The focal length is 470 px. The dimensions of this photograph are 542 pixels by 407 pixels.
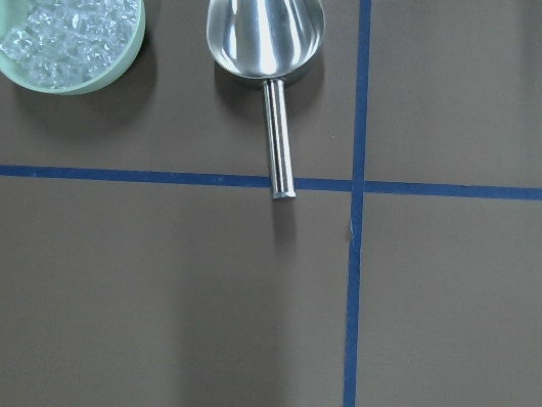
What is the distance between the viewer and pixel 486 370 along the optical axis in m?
0.378

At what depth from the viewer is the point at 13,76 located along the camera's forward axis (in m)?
0.382

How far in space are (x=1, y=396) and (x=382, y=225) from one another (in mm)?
359

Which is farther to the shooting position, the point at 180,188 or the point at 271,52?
the point at 180,188

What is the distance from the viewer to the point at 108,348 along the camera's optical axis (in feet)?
1.345

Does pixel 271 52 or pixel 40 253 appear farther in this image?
pixel 40 253

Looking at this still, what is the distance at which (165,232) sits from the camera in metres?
0.412

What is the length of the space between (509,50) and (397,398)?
0.996 ft

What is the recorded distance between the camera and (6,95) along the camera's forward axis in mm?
437

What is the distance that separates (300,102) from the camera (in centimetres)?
40.8

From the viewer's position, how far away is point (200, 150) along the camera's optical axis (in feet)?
1.359

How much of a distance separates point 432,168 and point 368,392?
190 mm

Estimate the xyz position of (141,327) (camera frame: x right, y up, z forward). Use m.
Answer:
(-0.110, -0.106, 0.408)

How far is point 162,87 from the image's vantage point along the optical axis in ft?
1.384

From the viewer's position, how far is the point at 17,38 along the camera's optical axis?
0.397 metres

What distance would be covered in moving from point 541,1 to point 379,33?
5.48 inches

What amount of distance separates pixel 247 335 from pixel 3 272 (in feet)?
0.737

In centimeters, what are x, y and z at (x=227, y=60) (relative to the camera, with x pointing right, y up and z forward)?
(-3.5, 11.6, 38.2)

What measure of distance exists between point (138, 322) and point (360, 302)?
0.618 feet

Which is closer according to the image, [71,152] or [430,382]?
[430,382]

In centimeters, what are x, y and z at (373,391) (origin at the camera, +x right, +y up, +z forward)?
(8.3, -15.1, 38.5)
